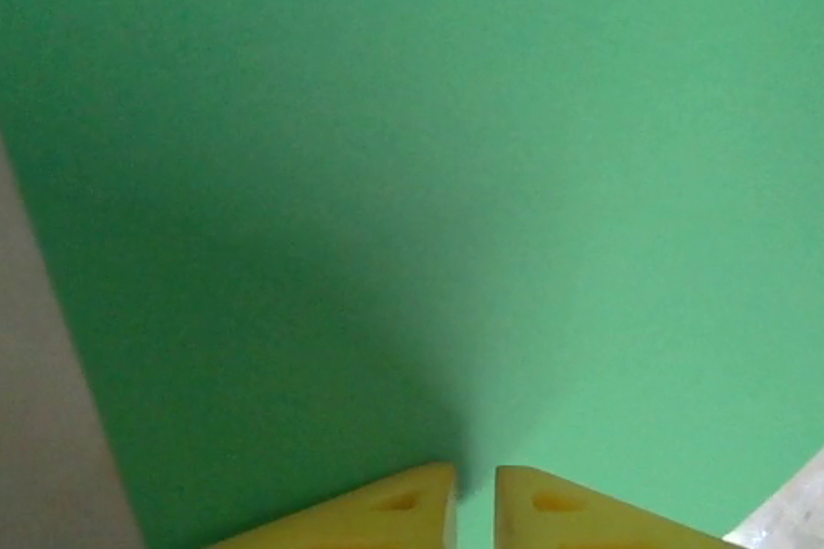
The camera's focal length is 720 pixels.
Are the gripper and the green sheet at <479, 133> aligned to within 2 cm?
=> No
